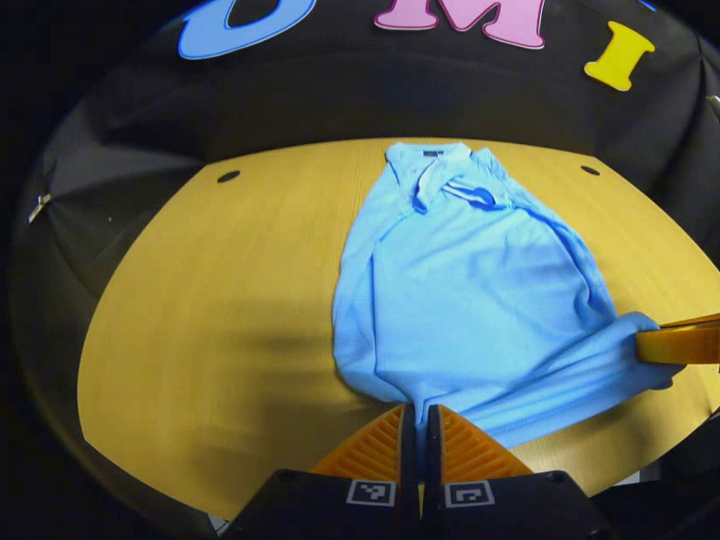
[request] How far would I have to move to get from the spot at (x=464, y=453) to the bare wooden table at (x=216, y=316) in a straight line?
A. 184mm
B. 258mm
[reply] B
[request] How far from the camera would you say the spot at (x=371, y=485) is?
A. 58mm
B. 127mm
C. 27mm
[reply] A
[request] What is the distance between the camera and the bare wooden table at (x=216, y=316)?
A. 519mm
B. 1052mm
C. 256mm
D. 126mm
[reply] C
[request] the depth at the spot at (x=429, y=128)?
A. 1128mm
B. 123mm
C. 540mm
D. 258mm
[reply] C
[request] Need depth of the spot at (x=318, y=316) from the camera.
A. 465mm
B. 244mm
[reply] B
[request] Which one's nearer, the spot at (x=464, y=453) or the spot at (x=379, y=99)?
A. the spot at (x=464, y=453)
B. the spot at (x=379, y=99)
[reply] A
